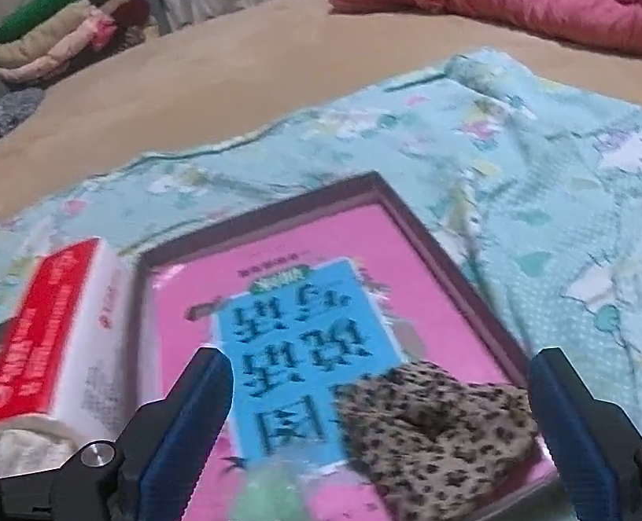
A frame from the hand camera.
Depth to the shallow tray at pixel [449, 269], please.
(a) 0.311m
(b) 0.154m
a
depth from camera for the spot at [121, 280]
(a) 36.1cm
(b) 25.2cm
a
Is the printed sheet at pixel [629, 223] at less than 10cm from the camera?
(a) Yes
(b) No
b
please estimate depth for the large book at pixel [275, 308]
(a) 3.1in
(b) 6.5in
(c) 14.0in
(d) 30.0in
c
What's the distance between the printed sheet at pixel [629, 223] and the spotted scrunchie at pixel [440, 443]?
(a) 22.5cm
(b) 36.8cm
a
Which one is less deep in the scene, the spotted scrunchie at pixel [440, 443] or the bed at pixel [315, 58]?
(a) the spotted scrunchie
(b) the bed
a
